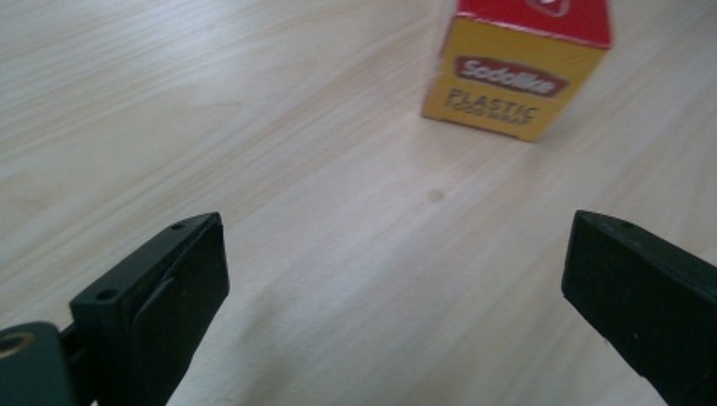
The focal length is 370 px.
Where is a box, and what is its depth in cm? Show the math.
Position in the image: (514, 76)
Opposite edges: (438, 70), (591, 70)
Size in pixels = 591 - 438 = 153 px
Physical size ≈ 5.1 cm
Depth = focal length × physical size / size in pixels = 370 × 5.1 / 153 = 12.3 cm
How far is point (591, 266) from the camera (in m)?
0.082
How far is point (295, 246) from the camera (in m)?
0.133
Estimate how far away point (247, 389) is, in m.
0.111
